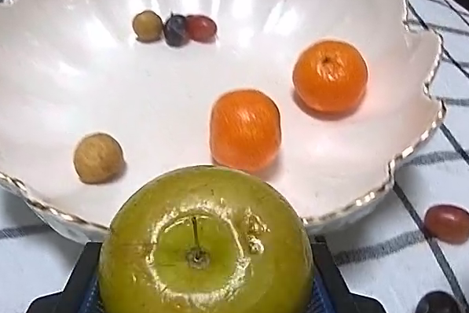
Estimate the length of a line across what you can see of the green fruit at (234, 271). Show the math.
True size ≈ 4.3 cm
Endpoints: (99, 271), (311, 271)
Apparent size = 311 − 99 = 212 px
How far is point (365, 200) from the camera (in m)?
0.176
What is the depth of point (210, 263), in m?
0.089
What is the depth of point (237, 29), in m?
0.359
